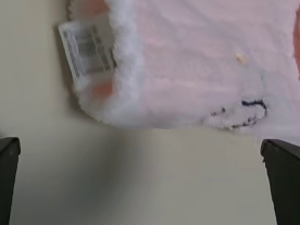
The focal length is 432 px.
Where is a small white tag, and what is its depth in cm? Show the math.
Pixel: (87, 48)
Edge pixels: (82, 19), (99, 82)
Size in pixels = √((99 - 82)² + (82 - 19)²) = 65 px
Physical size ≈ 2.4 cm
Depth = focal length · physical size / size in pixels = 432 · 2.4 / 65 = 16.0 cm
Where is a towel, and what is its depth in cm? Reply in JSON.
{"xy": [209, 48], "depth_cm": 18.0}
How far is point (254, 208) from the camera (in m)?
0.232
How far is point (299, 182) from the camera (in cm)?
10.0
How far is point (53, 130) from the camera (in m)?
0.161
